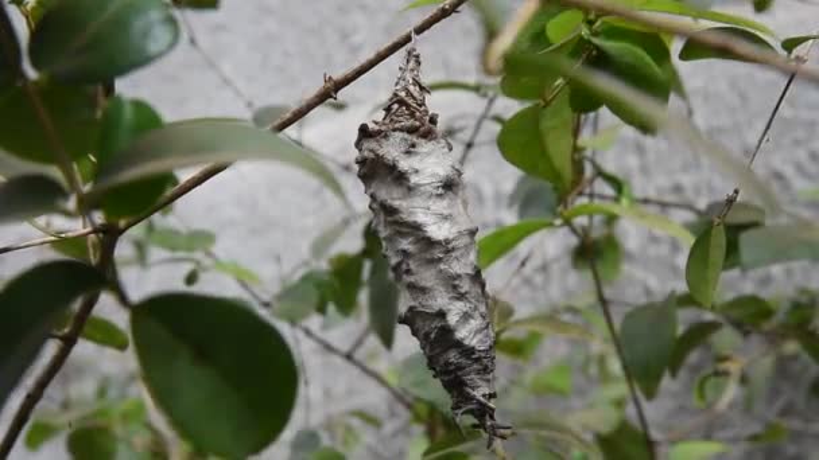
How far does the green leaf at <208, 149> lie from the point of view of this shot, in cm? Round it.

17cm, roughly.

